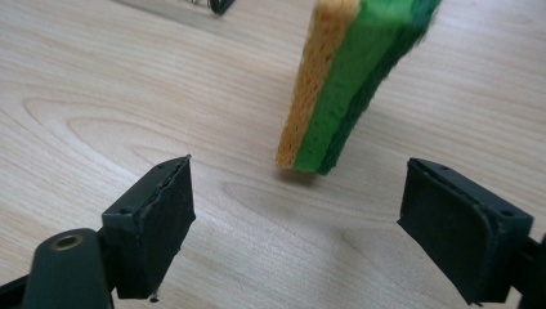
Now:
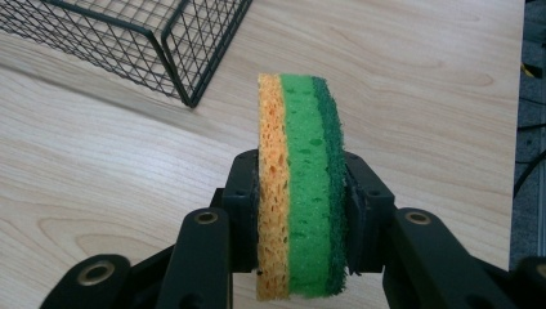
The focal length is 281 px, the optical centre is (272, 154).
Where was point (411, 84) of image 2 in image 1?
[447, 17]
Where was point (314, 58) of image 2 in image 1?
out of view
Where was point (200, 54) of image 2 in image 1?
out of view
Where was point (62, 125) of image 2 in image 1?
[70, 18]
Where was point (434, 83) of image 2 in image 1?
[471, 18]
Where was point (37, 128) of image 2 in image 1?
[42, 18]
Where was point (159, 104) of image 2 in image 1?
[181, 10]
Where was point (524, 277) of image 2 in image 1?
on the gripper
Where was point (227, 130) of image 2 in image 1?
[255, 36]
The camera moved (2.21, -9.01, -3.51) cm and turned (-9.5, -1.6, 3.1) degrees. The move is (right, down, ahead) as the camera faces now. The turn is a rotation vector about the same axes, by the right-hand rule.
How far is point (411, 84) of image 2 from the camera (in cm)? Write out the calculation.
In image 1: (447, 17)
Lens distortion: small
Corrected for the turn = (447, 17) rotated by (9.5, 1.6, -3.1) degrees = (468, -61)
Disparity in y = -61 − 84 = -145 px
Pixels from centre = -61 − 154 = -215 px
Depth = (focal length × move down − pixels from centre × move ahead) / disparity = (281 × (-9.01) − (-215) × (-3.51)) / (-145) = (-2531.81 − 754.65) / (-145) = -3286.46 / (-145) = 22.7 cm
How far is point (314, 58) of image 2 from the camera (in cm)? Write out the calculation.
In image 1: out of view, so can't triangulate
Depth by eye ≈ 23.0 cm
